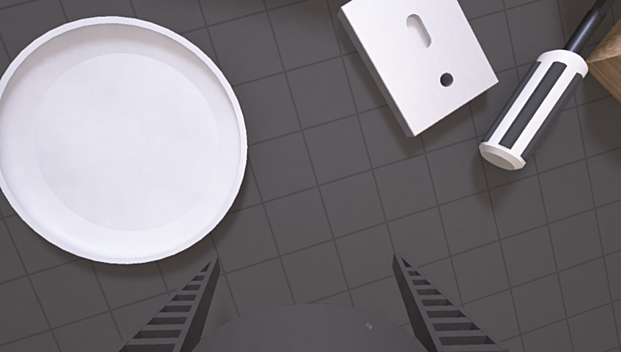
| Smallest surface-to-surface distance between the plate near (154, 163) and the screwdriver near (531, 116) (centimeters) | 13.9 |
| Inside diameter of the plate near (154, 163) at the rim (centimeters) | 12.6 |
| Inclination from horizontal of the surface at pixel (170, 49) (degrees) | 24 |
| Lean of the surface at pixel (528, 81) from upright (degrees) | 23 |
